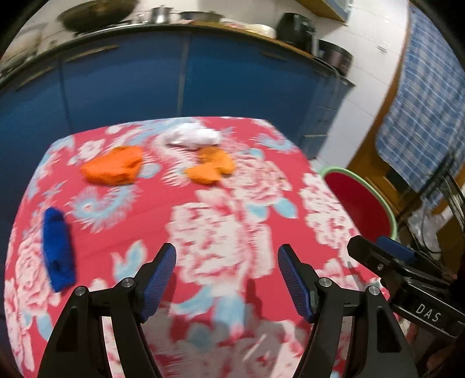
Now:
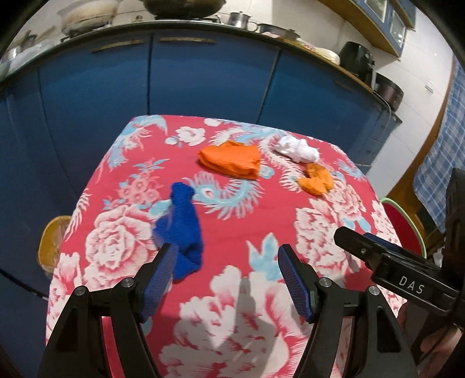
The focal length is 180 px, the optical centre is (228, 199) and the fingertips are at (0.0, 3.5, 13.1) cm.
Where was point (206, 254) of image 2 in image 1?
[78, 270]
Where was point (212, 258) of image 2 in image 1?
[83, 273]
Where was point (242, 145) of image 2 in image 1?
[128, 148]
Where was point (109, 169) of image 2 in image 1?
[27, 201]
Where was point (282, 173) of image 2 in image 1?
[169, 167]
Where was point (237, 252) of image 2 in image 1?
[104, 265]
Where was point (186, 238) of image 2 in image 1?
[49, 257]
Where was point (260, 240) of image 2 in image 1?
[126, 250]
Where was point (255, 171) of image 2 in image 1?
[128, 174]
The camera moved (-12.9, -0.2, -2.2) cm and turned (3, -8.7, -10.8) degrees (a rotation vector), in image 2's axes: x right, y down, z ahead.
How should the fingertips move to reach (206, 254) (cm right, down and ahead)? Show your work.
Same point in image 1: (78, 270)
Lens distortion: too large to triangulate
Estimated depth ~ 17.6 cm
Right of the camera ~ -2.3 cm
Down from the camera ~ 5.7 cm
Offset = (right, down, depth) - fingertips = (-2.3, 5.7, 17.6) - (0.0, 3.5, 13.1) = (-2.3, 2.2, 4.5) cm
Would the fingertips close on that exact spot? no
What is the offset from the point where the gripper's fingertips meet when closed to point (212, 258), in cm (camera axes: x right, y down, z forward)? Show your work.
Same point in image 1: (83, 273)
Lens distortion: too large to triangulate
Estimated depth ~ 17.4 cm
Right of the camera ~ -1.6 cm
Down from the camera ~ 6.0 cm
Offset = (right, down, depth) - fingertips = (-1.6, 6.0, 17.4) - (0.0, 3.5, 13.1) = (-1.6, 2.5, 4.3) cm
Would the fingertips close on that exact spot? no
